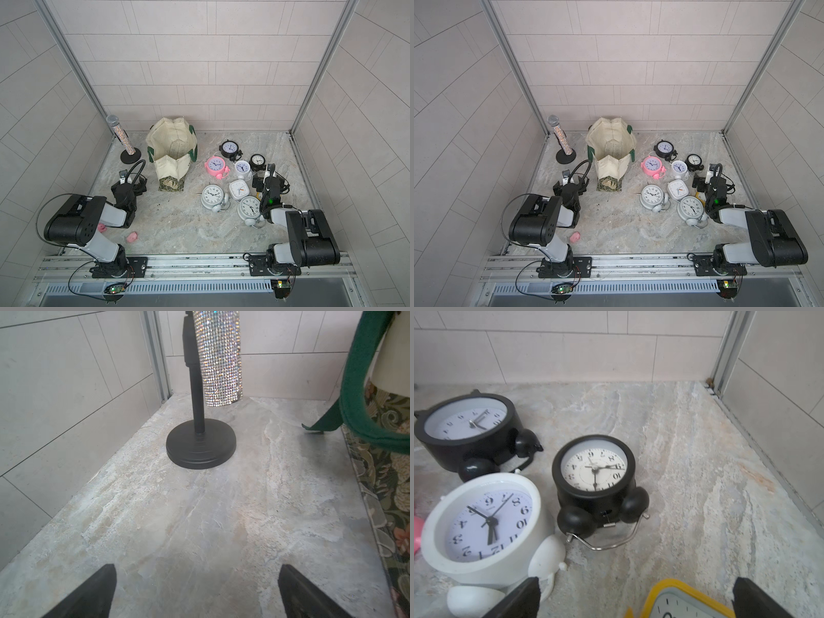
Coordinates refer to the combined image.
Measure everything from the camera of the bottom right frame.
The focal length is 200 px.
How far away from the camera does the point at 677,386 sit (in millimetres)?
418

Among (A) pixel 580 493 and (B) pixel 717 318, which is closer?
(A) pixel 580 493

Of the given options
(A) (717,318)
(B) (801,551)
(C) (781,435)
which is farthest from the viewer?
(A) (717,318)

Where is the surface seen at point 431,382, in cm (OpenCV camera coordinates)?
(-35.1, -14.5, 41.6)

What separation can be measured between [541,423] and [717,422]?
0.293 meters

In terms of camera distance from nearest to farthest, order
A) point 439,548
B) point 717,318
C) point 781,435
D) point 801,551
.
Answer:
point 439,548 < point 801,551 < point 781,435 < point 717,318

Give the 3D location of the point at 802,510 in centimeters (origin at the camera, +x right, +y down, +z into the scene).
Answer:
(22.5, 5.3, 22.0)

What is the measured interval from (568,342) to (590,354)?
42mm

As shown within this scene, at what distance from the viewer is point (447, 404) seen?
283 millimetres

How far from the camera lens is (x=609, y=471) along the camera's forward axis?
208 mm

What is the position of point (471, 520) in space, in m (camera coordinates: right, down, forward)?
(-0.123, 0.044, 0.178)

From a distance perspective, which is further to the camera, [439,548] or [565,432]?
[565,432]

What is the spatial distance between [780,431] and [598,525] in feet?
0.952

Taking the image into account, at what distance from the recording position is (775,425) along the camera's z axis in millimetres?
281

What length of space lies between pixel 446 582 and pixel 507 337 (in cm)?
37.2

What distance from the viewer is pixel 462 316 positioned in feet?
1.191

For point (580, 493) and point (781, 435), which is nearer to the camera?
point (580, 493)

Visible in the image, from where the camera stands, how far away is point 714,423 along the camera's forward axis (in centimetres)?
33.4

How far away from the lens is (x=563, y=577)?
17.5 centimetres

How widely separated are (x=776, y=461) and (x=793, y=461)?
0.023 metres

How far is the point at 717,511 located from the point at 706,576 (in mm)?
70

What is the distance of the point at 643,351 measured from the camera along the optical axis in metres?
0.410

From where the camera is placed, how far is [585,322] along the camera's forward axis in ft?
1.200
